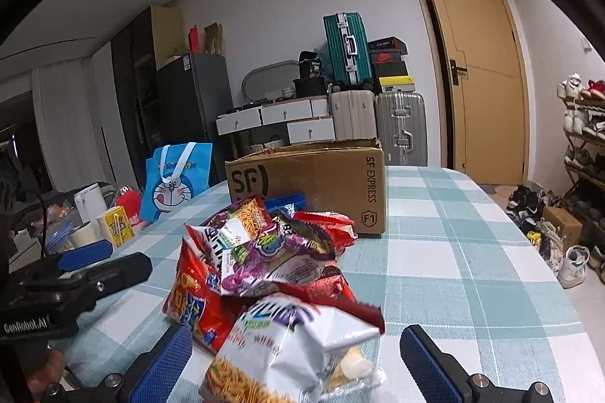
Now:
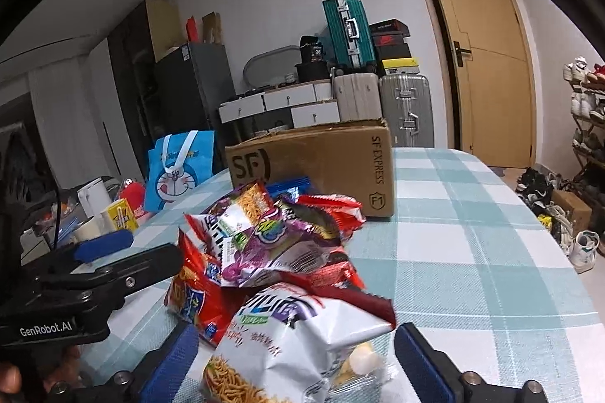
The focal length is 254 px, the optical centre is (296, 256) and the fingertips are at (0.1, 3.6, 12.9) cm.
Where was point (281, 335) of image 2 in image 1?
[282, 337]
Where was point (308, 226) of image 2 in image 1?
[305, 241]
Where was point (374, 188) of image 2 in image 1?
[367, 206]
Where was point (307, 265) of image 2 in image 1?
[303, 278]
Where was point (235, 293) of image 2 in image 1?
[233, 302]
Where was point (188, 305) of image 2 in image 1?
[188, 312]
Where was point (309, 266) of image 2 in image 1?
[304, 278]
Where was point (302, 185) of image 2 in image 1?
[298, 202]
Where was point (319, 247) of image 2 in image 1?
[315, 261]
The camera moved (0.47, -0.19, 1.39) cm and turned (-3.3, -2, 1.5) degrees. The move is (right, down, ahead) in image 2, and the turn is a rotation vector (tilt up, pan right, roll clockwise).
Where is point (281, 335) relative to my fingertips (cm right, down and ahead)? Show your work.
Match in image 1: (282, 337)
Lens distortion: too large to triangulate
Depth ~ 9.9 cm
Right of the camera = (x - centre x) * depth / focal length = (281 - 296) * 9.9 / 254 = -0.6 cm
Down from the camera = (y - centre y) * depth / focal length = (335 - 256) * 9.9 / 254 = 3.1 cm
Offset = (right, down, depth) - fingertips = (-0.6, 3.1, 9.9) - (0.1, 3.6, 12.9) = (-0.7, -0.5, -3.0) cm
If I closed now, would that point be between the fingertips? maybe
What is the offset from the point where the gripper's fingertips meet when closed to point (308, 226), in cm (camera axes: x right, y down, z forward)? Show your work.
Match in image 1: (305, 241)
Lens distortion: small
With the camera's turn undone = (305, 241) rotated by (3.3, 2, -1.5) degrees = (313, 226)
Parallax in x = 313 - 308 = 5 px, too small to triangulate
Depth ~ 17.7 cm
Right of the camera = (x - centre x) * depth / focal length = (308 - 296) * 17.7 / 254 = 0.8 cm
Down from the camera = (y - centre y) * depth / focal length = (226 - 256) * 17.7 / 254 = -2.1 cm
Offset = (right, down, depth) - fingertips = (0.8, -2.1, 17.7) - (0.1, 3.6, 12.9) = (0.7, -5.7, 4.8) cm
If I closed now, would that point be between the fingertips? no
